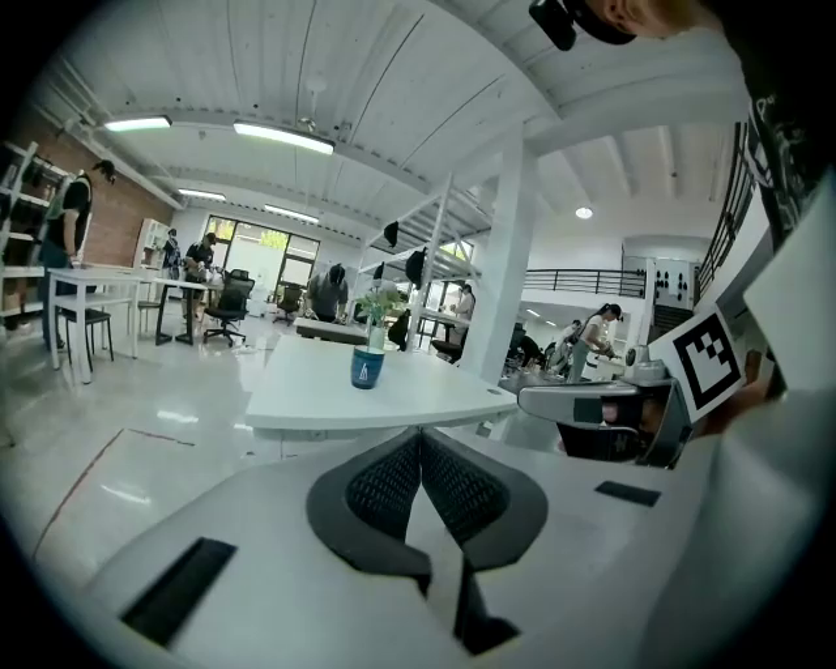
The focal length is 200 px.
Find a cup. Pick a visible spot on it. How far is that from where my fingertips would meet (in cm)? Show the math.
Where the fingertips would meet: pixel (431, 422), depth ≈ 11.0 cm
Cup: pixel (367, 361), depth ≈ 46.6 cm
Forward = object depth − fingertip depth = 46.6 − 11.0 = 35.6 cm
Right of the fingertips ≈ -12.9 cm
Down from the fingertips ≈ 1.9 cm
Total distance = √(forward² + right² + down²) = √(35.6² + (-12.9)² + 1.9²) = 37.9 cm
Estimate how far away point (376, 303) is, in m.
0.739
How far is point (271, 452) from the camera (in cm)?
30.0
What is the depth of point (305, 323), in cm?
183.7
